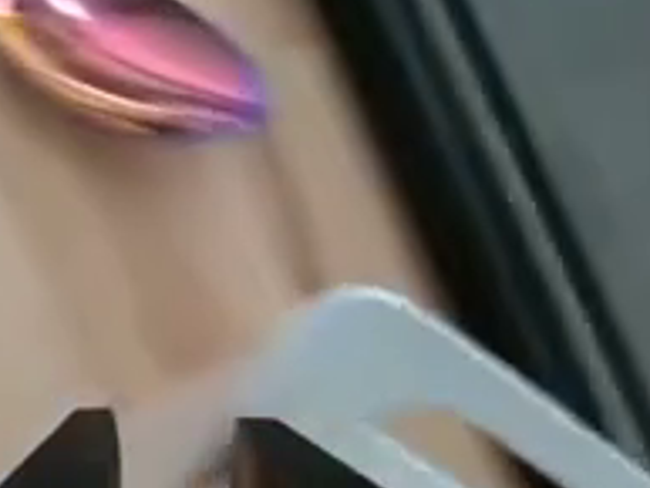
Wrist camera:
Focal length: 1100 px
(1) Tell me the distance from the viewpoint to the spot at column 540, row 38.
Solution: 209.3 cm
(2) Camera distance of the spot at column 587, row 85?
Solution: 214.7 cm
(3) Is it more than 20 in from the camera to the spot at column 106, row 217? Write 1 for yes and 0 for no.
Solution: 0
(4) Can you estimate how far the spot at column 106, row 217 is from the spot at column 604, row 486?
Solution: 11.4 cm
